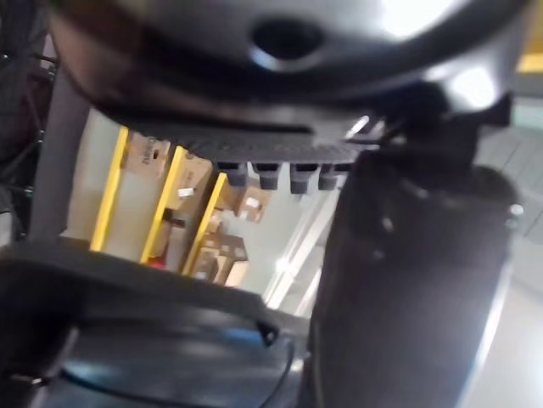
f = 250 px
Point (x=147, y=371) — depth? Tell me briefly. From the lens, point (x=147, y=371) is about 17.3 centimeters away.
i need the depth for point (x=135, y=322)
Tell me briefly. The depth of point (x=135, y=322) is 17.7 centimeters.
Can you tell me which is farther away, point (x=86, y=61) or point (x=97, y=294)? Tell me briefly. In this photo, of point (x=86, y=61) and point (x=97, y=294), the more distant one is point (x=97, y=294).
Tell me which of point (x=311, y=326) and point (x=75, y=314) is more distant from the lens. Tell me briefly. Of the two, point (x=311, y=326) and point (x=75, y=314), the farther is point (x=75, y=314).
